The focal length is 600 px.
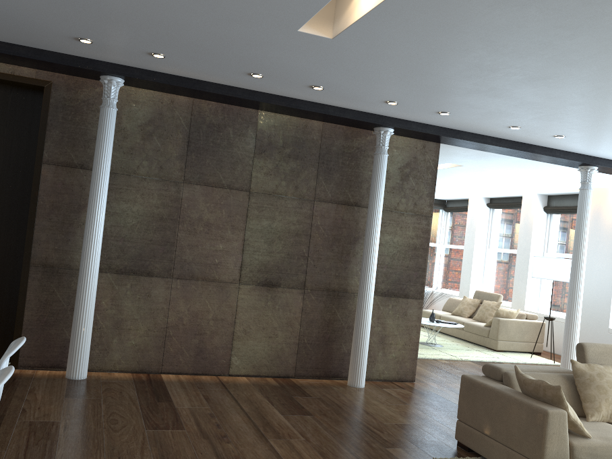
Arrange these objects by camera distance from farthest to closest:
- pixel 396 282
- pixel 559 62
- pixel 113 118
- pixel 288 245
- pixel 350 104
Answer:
pixel 396 282 → pixel 288 245 → pixel 350 104 → pixel 113 118 → pixel 559 62

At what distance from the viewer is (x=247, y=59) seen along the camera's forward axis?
4996 mm

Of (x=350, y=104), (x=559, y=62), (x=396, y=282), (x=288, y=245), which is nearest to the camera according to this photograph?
(x=559, y=62)

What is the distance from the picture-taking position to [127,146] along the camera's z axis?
6.03 m

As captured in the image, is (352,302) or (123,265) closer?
(123,265)

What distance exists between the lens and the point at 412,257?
7166 millimetres

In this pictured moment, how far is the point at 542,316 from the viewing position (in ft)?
37.5

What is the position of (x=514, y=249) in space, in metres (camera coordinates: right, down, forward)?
(4.48, 0.43, 12.93)

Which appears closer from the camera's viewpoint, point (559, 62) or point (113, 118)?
point (559, 62)

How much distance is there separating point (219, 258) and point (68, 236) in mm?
1528

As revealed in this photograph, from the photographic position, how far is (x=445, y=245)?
15334 mm

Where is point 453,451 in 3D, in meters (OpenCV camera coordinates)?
(1.18, 1.77, 4.82)

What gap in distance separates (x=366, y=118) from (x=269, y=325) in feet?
8.17

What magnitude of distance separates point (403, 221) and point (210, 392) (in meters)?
3.00

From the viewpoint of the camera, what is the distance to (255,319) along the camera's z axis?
6.53 m

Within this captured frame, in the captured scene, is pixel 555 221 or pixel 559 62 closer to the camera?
pixel 559 62

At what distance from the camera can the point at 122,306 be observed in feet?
19.8

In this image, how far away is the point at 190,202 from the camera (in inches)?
246

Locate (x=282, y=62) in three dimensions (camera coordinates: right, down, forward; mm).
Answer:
(-194, -1392, 4965)

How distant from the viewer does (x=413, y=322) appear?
23.6 ft

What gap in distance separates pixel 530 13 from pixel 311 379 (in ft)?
14.9

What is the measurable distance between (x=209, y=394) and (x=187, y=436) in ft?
3.92

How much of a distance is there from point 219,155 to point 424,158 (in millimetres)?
2502
